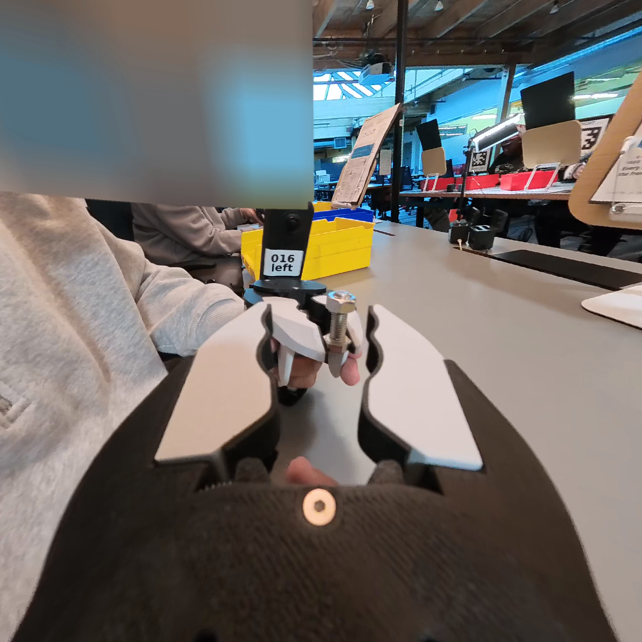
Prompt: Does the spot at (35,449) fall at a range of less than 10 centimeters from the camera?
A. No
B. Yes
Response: A

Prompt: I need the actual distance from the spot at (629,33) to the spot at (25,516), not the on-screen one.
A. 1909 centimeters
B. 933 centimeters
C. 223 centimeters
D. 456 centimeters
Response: B

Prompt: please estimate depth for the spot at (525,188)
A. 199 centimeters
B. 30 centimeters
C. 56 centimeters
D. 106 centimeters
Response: A

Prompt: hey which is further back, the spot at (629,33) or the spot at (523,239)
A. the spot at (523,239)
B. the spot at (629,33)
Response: B

